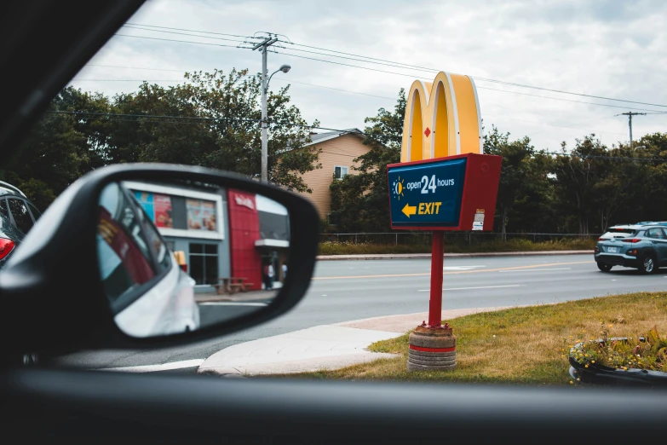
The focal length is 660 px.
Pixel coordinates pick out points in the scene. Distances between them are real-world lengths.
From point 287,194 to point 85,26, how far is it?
0.53m

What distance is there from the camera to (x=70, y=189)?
112 centimetres

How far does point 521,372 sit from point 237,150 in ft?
41.1

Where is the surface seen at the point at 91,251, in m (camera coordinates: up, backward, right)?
(-0.05, -1.05, -0.38)

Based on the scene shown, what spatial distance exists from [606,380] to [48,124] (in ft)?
13.9

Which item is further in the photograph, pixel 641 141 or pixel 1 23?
pixel 641 141

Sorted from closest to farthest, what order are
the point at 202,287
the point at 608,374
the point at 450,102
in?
the point at 202,287 → the point at 608,374 → the point at 450,102

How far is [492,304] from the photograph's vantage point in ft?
41.7

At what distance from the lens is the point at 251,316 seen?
1257 millimetres

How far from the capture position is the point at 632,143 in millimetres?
39594

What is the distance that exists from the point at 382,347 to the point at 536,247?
98.9 ft

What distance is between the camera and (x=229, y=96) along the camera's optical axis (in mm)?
21094

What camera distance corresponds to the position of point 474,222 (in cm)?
611

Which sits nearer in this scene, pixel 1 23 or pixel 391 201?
pixel 1 23

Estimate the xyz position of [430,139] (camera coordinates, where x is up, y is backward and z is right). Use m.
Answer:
(0.82, -6.57, 0.96)

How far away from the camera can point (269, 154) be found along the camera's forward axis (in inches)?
969

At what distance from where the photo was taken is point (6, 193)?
2217 millimetres

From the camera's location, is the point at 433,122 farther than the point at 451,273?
No

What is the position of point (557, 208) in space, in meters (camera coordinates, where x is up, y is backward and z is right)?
(0.84, -39.75, 13.43)

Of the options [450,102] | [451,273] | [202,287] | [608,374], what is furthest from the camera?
[451,273]

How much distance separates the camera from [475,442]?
1108 millimetres

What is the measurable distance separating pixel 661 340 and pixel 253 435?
543 centimetres

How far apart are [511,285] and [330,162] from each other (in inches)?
723
